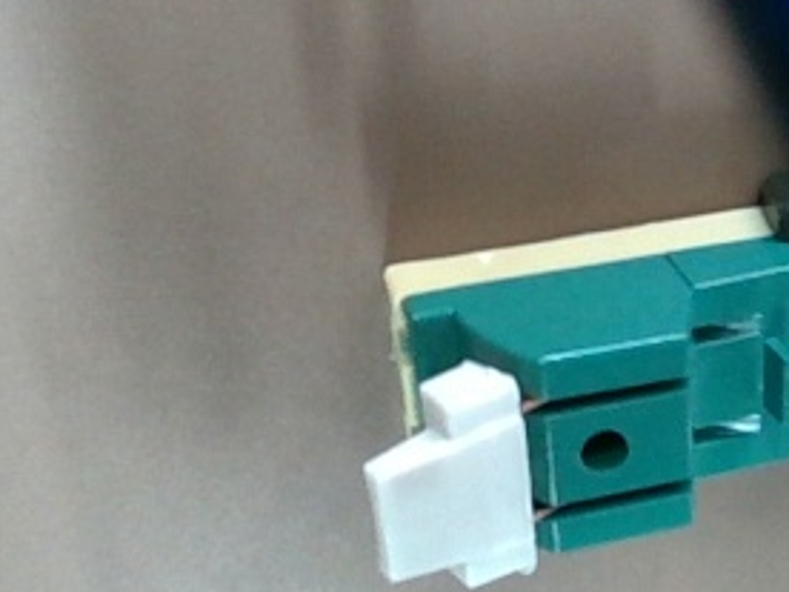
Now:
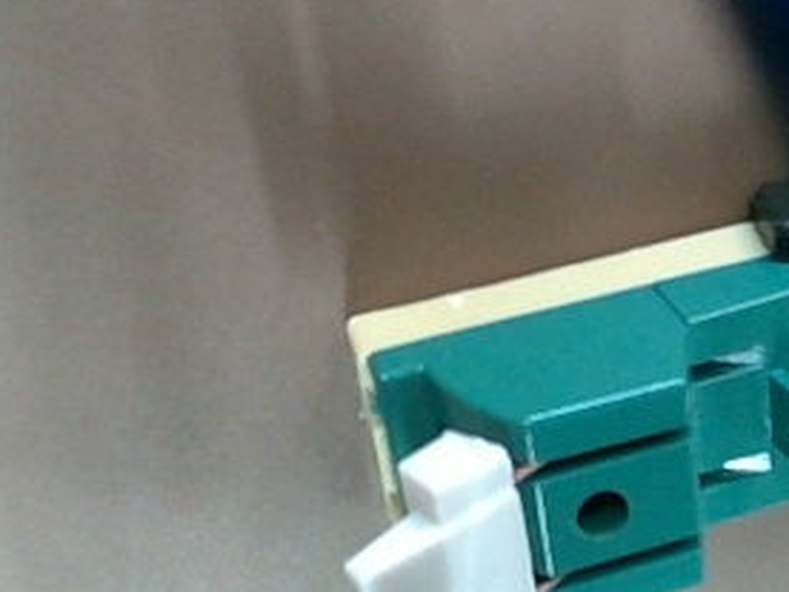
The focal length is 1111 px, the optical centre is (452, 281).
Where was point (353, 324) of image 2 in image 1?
[390, 272]
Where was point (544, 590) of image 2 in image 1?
[543, 515]
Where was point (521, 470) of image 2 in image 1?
[530, 402]
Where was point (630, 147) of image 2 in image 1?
[652, 128]
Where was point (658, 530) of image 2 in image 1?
[653, 472]
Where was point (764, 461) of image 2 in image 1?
[755, 423]
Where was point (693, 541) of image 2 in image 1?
[684, 485]
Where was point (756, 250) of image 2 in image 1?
[761, 230]
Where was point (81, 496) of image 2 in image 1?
[132, 410]
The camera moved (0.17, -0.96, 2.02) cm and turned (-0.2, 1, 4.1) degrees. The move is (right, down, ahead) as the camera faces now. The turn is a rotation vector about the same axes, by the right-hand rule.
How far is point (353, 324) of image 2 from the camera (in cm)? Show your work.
In image 1: (390, 272)
Lens distortion: small
Without the rotation = (390, 272) rotated by (0.2, -1, -4.1) degrees = (370, 273)
Shift in y = 273 - 324 = -51 px
Pixels from centre = 273 - 281 = -8 px
Depth = (focal length × move down - pixels from centre × move ahead) / shift = (1111 × (-0.96) - (-8) × 2.02) / (-51) = (-1066.56 - (-16.16)) / (-51) = -1050.4 / (-51) = 20.6 cm
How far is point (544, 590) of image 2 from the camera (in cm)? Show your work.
In image 1: (543, 515)
Lens distortion: small
Without the rotation = (543, 515) rotated by (0.2, -1, -4.1) degrees = (540, 504)
Shift in y = 504 - 590 = -86 px
Pixels from centre = 504 - 281 = 223 px
Depth = (focal length × move down - pixels from centre × move ahead) / shift = (1111 × (-0.96) - 223 × 2.02) / (-86) = (-1066.56 - 450.46) / (-86) = -1517.02 / (-86) = 17.6 cm
